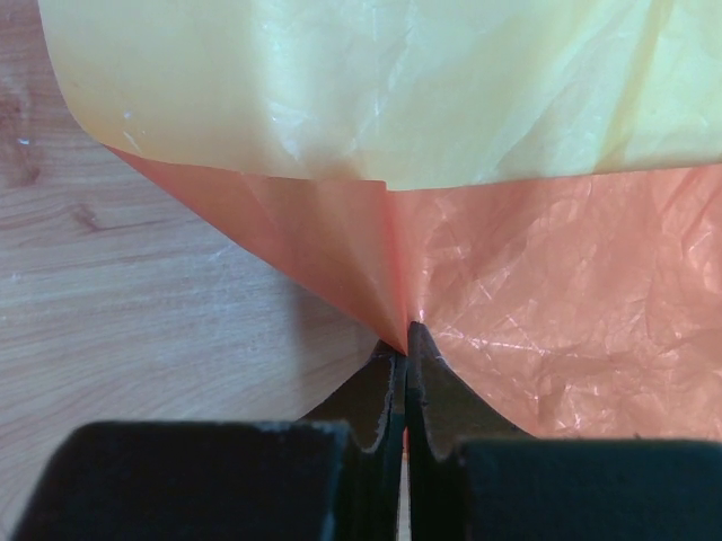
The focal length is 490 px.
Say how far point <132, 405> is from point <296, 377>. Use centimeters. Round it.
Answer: Around 5 centimeters.
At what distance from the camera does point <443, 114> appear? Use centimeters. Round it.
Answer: Around 15 centimeters.
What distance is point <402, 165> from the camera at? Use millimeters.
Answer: Around 155 millimeters.
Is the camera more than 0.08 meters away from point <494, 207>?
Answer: Yes.
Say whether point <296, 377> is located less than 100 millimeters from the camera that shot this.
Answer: No.
